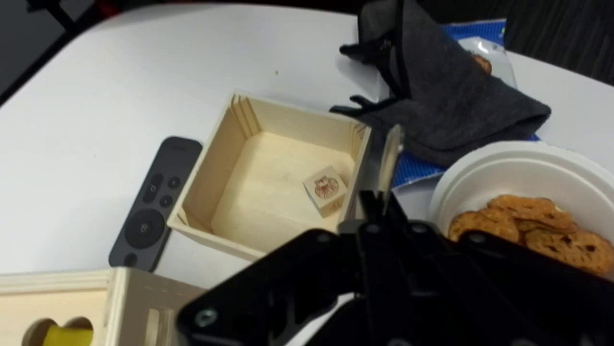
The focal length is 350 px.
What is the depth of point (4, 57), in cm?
129.2
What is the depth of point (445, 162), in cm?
28.5
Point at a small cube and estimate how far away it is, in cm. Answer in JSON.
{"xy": [324, 186], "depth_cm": 30.1}
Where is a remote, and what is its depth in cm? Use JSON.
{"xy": [137, 249], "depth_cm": 32.6}
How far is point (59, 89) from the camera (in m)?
0.423
